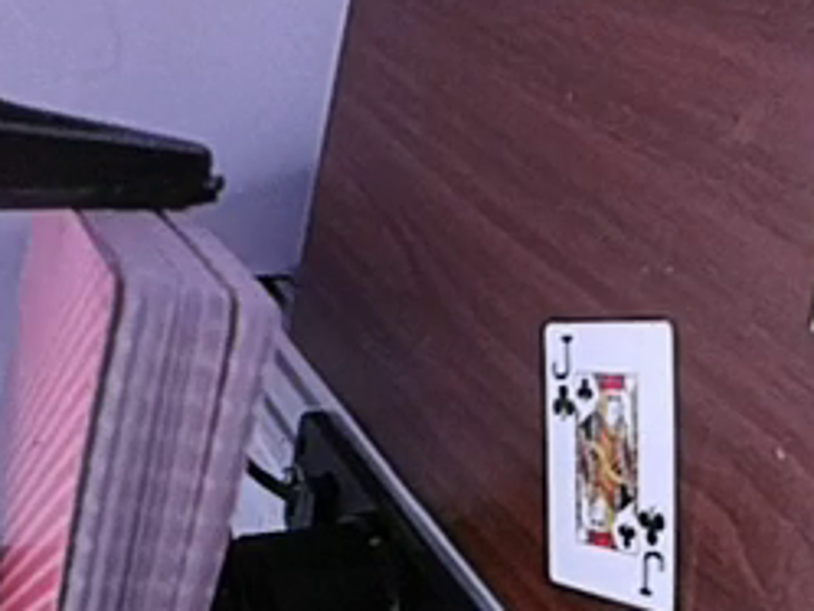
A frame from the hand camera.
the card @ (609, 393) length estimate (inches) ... 3.4
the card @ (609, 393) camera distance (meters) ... 0.346
